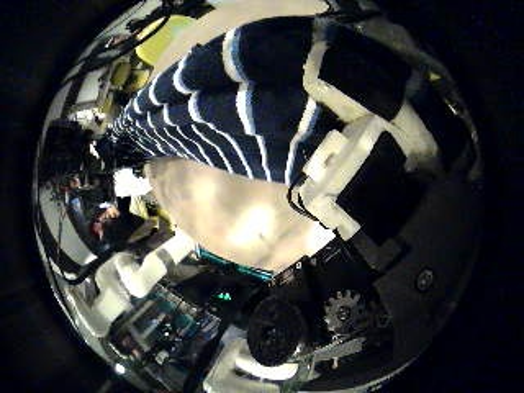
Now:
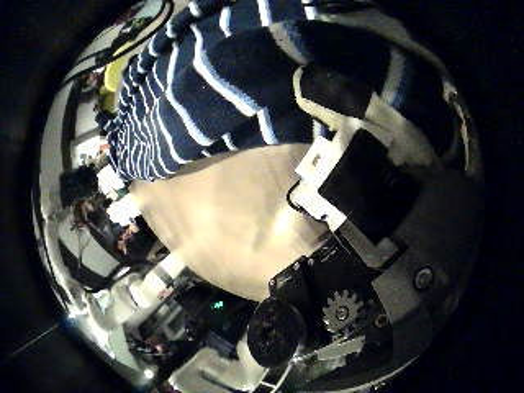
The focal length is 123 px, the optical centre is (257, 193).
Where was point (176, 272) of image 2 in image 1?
[180, 256]
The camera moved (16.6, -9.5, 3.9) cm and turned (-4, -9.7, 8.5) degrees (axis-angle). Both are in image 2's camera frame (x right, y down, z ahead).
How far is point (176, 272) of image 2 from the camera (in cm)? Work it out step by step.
In image 1: (180, 256)
Lens distortion: too large to triangulate
Estimated depth ≈ 41.5 cm
